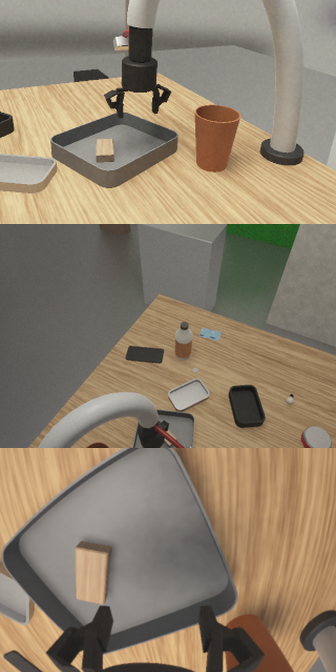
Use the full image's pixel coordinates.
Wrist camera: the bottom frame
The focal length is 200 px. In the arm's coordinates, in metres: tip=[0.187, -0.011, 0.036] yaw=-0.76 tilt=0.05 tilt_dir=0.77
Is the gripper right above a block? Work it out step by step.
Block: at (92, 572)
Where the gripper would land: (158, 564)
Gap right in the picture ≈ -0.069 m
Gap up in the picture ≈ 0.002 m
Picture right, in the arm's axes = (cos(yaw), sin(yaw)) = (cos(-0.76), sin(-0.76)) = (0.725, -0.689)
Picture up, in the arm's axes = (-sin(yaw), cos(yaw)) = (0.689, 0.725)
Move = gap right × picture right + gap up × picture up = -0.069 × (0.725, -0.689) + 0.002 × (0.689, 0.725) = (-0.049, 0.049) m
Target = tip + move = (0.187, -0.011) + (-0.049, 0.049) = (0.138, 0.038) m
Length of the move = √((-0.049)² + 0.049²) = 0.069 m
Lined up (within 0.02 m)? 0.069 ≥ 0.02, so no
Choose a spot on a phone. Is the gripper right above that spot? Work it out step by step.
Phone: at (31, 670)
Where the gripper would land: (158, 564)
Gap right in the picture ≈ -0.300 m
Gap up in the picture ≈ -0.258 m
Picture right, in the arm's axes = (cos(yaw), sin(yaw)) = (cos(-0.76), sin(-0.76)) = (0.725, -0.689)
Picture up, in the arm's axes = (-sin(yaw), cos(yaw)) = (0.689, 0.725)
Move = gap right × picture right + gap up × picture up = -0.300 × (0.725, -0.689) + (-0.258) × (0.689, 0.725) = (-0.395, 0.020) m
Target = tip + move = (0.187, -0.011) + (-0.395, 0.020) = (-0.208, 0.009) m
Length of the move = √((-0.395)² + 0.020²) = 0.396 m
Lined up (within 0.02 m)? 0.396 ≥ 0.02, so no
